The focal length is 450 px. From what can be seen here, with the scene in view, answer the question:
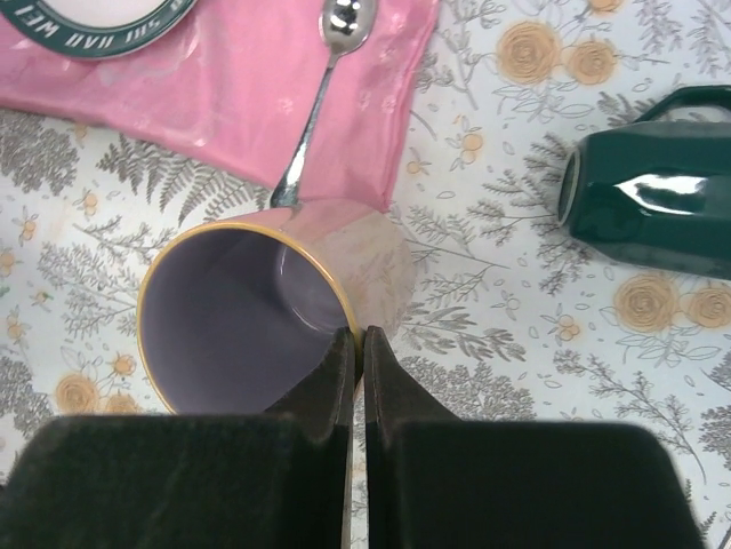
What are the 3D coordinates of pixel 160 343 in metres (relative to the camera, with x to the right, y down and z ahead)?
(-0.078, 0.024, 0.170)

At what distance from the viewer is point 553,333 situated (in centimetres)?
30.6

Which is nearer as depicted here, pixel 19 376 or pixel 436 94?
pixel 436 94

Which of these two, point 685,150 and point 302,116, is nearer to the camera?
point 685,150

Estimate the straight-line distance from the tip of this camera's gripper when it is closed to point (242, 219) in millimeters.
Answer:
57

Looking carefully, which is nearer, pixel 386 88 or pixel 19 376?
pixel 386 88

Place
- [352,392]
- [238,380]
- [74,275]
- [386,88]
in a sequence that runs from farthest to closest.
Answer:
[74,275] → [386,88] → [238,380] → [352,392]

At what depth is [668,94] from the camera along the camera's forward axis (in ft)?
0.92

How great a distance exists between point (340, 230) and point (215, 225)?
6.0cm

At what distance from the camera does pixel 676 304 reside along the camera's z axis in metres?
0.29

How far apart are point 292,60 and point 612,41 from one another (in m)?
0.21

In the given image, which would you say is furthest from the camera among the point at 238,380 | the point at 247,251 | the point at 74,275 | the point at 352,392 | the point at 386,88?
the point at 74,275

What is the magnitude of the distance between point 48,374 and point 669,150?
0.47 metres

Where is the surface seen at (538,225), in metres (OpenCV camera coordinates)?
(0.116, -0.036, 0.300)

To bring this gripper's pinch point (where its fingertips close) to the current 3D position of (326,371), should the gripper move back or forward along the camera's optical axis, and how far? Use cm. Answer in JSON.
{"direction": "back", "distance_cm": 4.8}

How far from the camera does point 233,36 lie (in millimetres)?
311

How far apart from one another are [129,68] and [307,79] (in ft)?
0.43

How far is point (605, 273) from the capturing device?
29.7 centimetres

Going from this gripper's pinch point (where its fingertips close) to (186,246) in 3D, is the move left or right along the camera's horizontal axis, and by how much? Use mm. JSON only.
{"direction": "left", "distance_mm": 63}

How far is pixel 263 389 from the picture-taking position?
0.20 m

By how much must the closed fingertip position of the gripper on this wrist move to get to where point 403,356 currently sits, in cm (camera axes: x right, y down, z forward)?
(2.9, 3.6, 17.5)

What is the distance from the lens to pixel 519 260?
305mm

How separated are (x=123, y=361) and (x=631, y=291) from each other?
15.07 inches

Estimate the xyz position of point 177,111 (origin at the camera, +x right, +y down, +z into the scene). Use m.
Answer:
(-0.134, -0.119, 0.316)

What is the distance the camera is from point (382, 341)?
12.5 centimetres

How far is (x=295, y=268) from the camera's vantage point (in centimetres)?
24.0

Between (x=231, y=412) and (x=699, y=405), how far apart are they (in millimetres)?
303
